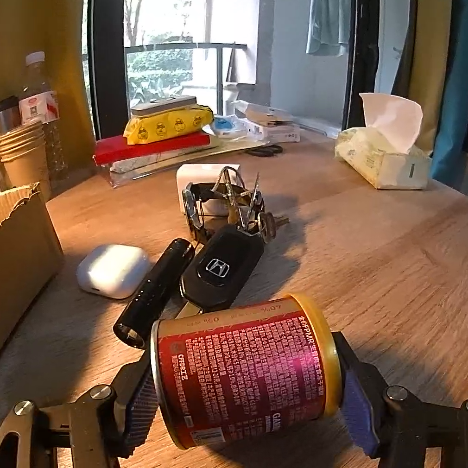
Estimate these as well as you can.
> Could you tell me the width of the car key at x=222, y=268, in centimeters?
3.5 cm wide.
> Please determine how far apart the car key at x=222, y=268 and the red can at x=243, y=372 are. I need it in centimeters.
It comes to 9.3 cm.
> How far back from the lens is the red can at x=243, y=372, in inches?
Looks like 3.4 in.
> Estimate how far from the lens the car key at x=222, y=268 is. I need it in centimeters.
The car key at x=222, y=268 sits about 17.4 cm away.
